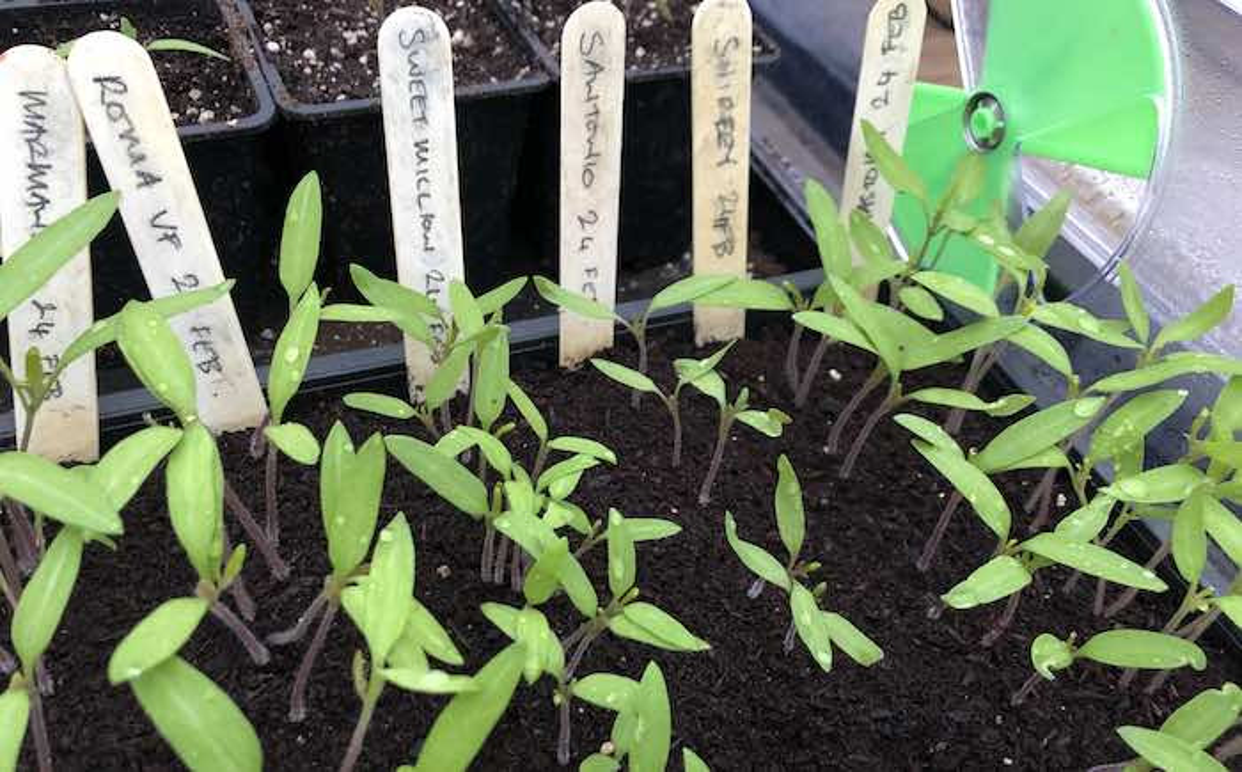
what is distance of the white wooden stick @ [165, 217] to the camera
43.3 cm.

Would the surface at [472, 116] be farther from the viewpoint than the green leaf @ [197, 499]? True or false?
True.

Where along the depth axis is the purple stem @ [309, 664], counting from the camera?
39.7 cm.

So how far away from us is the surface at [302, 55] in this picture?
57.2 cm.

